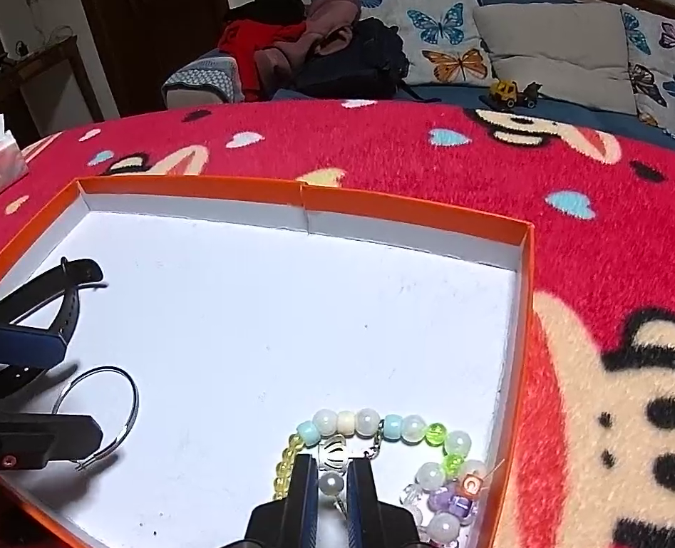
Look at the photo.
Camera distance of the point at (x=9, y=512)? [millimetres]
The camera is 133 millimetres from the point at (x=9, y=512).
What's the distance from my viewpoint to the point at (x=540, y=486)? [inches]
About 5 inches from the camera.
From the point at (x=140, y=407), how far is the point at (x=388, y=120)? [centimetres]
Approximately 29 centimetres.
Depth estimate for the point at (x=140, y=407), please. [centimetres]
It's roughly 17 centimetres from the lens.
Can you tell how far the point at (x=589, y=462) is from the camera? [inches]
Its depth is about 5 inches.
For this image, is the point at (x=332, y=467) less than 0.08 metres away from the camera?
No
